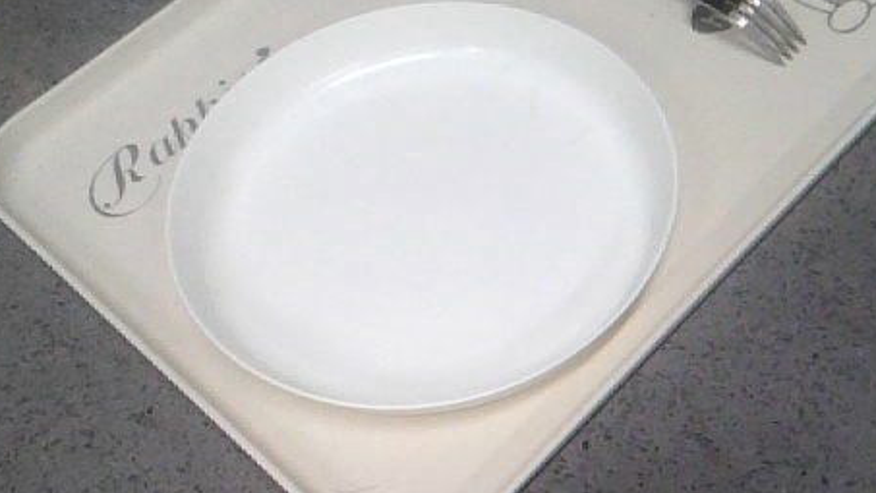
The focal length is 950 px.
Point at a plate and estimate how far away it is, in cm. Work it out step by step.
Pixel: (424, 207)
Edge pixels: (169, 206), (673, 206)
Size in the image = 673 - 169 = 504 px
Real size ~ 18.4 cm
Depth = focal length * real size / size in the image = 950 * 18.4 / 504 = 34.7 cm
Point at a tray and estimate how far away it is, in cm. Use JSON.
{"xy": [76, 171], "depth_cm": 38.6}
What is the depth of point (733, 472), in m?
0.298
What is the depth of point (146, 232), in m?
0.367
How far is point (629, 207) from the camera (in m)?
0.346
